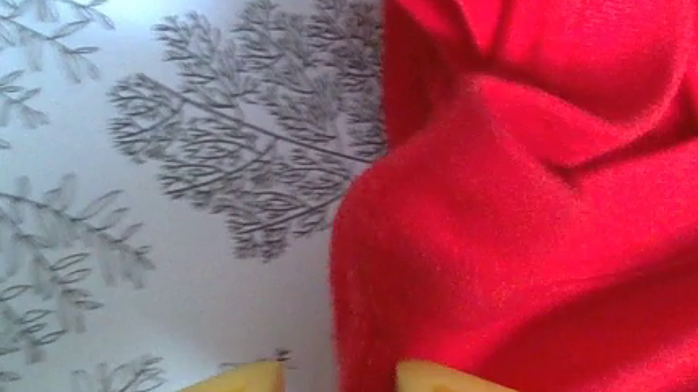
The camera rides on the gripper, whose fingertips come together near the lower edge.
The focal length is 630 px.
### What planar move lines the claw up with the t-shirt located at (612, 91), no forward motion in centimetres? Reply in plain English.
Move 5.1 cm to the right and 3.2 cm up to align with the t-shirt located at (612, 91).

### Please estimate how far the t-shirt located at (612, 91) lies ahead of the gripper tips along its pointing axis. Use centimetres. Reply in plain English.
Close to 4.1 cm.

